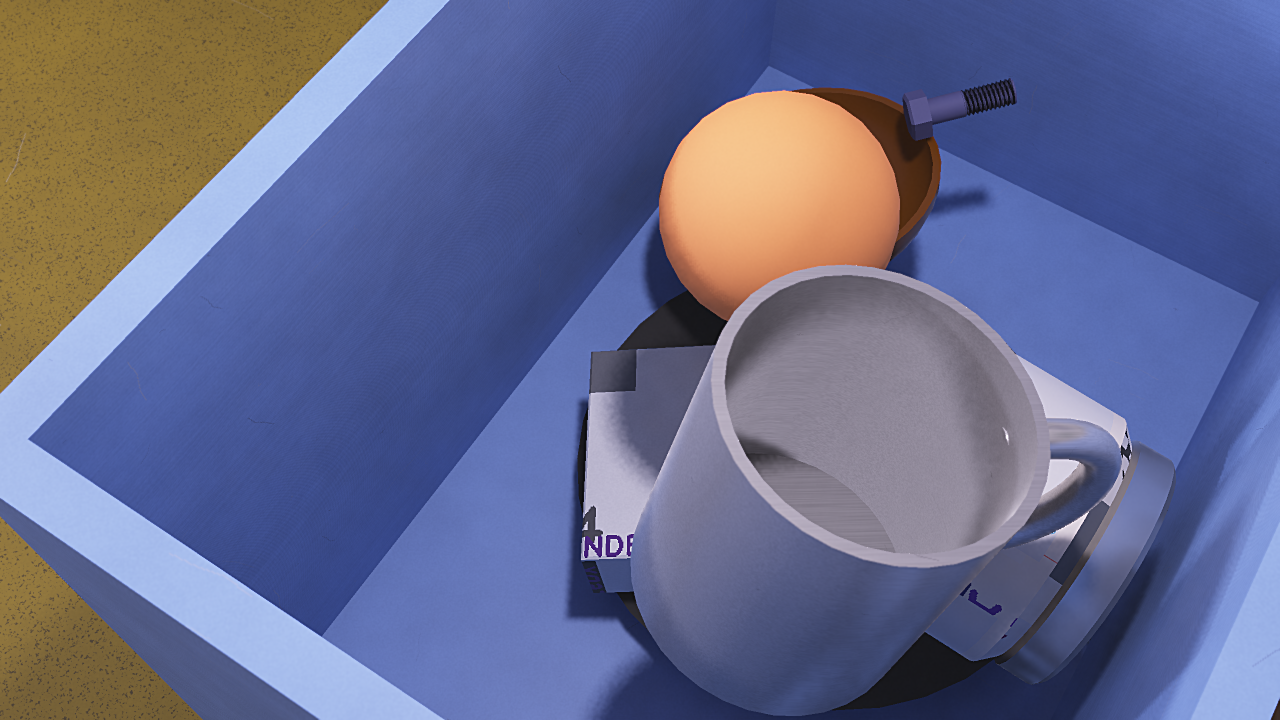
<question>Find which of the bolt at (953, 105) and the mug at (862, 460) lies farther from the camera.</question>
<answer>The bolt</answer>
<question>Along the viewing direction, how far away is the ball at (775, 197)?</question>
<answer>0.356 meters</answer>
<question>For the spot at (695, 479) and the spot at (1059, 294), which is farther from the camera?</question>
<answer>The spot at (1059, 294)</answer>
